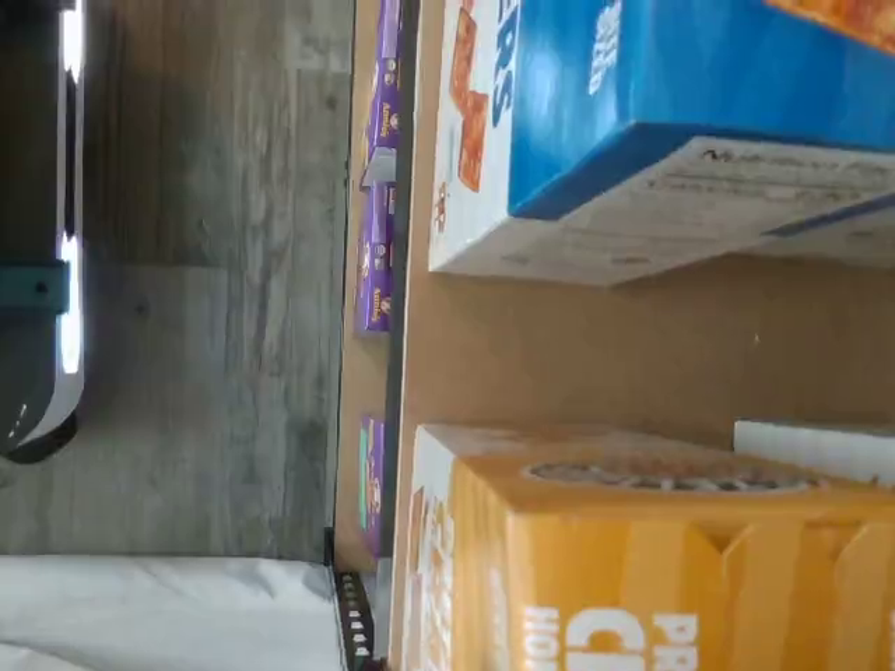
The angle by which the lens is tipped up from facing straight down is 10 degrees.
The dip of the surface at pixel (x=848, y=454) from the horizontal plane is 87 degrees.
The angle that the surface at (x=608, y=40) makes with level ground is 90 degrees.
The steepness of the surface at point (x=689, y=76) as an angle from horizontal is 18 degrees.
